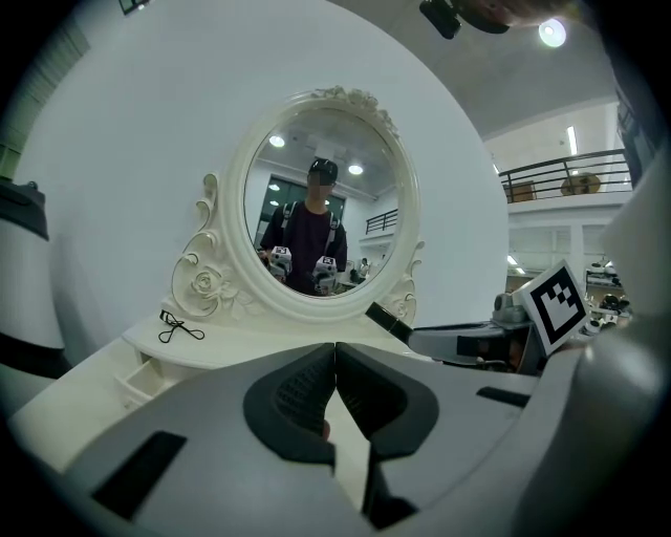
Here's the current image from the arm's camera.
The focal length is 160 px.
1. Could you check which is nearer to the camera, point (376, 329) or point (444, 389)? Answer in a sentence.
That's point (444, 389).
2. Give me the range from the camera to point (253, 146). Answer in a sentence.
I'd say 29.8 cm.
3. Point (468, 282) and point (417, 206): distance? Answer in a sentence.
I get 52.7 cm.
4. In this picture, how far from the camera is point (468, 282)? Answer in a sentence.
That's 66.1 cm.
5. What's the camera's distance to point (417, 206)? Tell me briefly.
Looks like 46.4 cm.
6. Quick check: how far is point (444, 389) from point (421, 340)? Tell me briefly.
approx 13.3 cm
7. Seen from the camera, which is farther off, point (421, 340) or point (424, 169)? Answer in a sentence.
My answer is point (424, 169).
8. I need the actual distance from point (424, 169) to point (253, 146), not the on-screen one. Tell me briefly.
approx 56.1 cm
